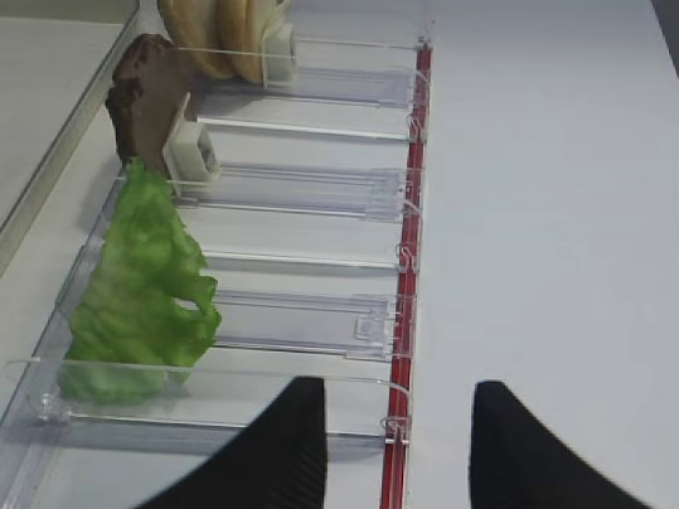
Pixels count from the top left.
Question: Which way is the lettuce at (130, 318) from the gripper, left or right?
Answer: Left

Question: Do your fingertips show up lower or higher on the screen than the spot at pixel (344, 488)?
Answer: Higher

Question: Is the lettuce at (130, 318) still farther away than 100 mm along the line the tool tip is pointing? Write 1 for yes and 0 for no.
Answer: 1

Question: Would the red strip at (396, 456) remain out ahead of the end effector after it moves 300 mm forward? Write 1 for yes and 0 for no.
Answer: 0

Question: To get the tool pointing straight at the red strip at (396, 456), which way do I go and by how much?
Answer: Left: 4 mm and down: 116 mm

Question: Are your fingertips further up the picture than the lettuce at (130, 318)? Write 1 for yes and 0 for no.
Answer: 0

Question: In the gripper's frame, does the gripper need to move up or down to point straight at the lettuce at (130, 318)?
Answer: Down

